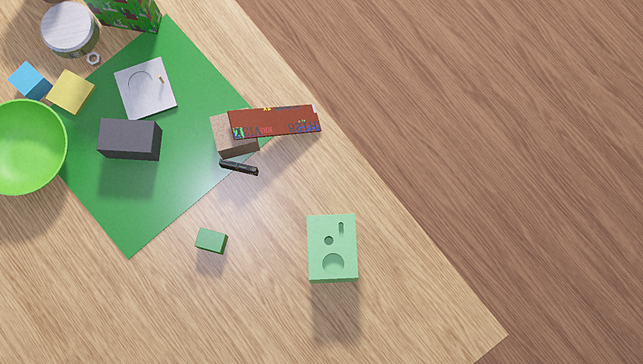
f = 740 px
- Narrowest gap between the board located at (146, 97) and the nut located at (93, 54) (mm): 30
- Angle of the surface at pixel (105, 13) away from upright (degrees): 0
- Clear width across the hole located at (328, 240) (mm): 13
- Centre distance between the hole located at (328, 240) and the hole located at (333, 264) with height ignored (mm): 33
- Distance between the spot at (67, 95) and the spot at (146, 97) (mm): 123
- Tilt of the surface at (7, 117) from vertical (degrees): 37
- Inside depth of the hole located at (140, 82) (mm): 4
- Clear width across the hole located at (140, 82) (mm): 39
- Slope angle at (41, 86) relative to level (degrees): 89
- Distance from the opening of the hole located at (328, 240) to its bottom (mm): 16
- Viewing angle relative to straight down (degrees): 12
